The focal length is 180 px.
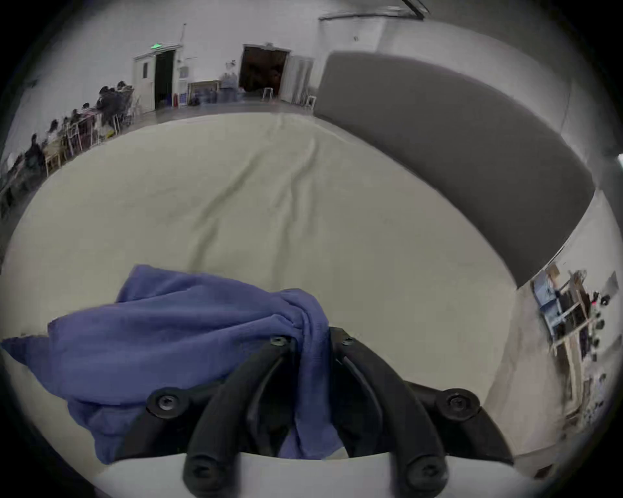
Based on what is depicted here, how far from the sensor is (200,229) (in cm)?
23.8

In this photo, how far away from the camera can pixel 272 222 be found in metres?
0.28

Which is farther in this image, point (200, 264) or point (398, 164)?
point (398, 164)

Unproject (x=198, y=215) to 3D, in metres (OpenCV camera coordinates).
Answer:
(-0.180, -0.055, 0.255)

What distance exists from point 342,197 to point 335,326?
265mm

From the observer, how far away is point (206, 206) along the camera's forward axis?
27.1cm

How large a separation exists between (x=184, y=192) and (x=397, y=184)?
21.74 inches

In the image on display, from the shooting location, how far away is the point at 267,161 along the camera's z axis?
0.41 meters

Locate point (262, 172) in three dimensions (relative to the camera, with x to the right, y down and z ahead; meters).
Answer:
(-0.108, -0.169, 0.374)

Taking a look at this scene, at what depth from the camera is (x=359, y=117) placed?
75.4 centimetres

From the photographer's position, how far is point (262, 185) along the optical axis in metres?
0.34

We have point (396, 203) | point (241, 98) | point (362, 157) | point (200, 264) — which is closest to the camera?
point (200, 264)

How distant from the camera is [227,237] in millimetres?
240

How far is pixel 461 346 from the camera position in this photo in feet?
0.64

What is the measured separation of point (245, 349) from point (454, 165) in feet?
2.48

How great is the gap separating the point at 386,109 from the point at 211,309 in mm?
923

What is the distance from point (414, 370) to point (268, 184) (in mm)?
388

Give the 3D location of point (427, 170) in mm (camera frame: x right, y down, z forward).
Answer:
(446, -306, 581)

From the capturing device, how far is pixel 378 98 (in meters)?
0.62

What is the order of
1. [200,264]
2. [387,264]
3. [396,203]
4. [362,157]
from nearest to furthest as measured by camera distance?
1. [200,264]
2. [387,264]
3. [396,203]
4. [362,157]

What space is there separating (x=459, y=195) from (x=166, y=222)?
0.82m

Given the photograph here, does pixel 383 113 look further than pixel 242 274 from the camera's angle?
Yes

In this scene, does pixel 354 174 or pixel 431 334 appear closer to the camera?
pixel 431 334
